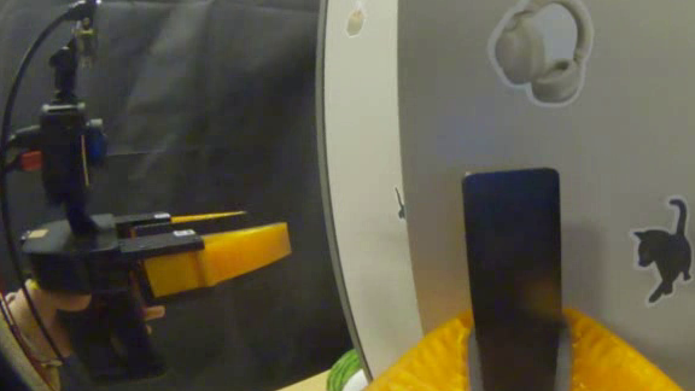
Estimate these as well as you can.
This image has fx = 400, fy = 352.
Input: Along the optical axis, what's the offset from pixel (x=433, y=237) to pixel (x=282, y=171), in centimetres? Reply in plain English.
Output: Looks like 75.1 cm.
Input: Along the optical axis, what's the offset from pixel (x=655, y=380) to pixel (x=572, y=175), in centimetres? Reply in plain English.
Output: Looks like 5.5 cm.
Input: Work out how far pixel (x=643, y=162) is from the camera's viewpoint. In centimetres, please. Reply in plain English.
Output: About 11.0 cm.
